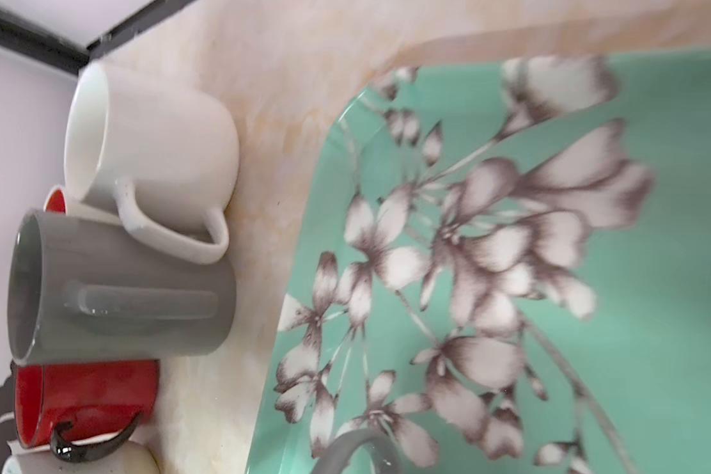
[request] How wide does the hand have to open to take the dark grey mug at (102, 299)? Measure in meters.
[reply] It measures about 0.072 m.
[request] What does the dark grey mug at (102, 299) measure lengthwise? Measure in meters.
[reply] Estimated 0.135 m.
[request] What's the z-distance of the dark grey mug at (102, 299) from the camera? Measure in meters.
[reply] 0.205 m or so.
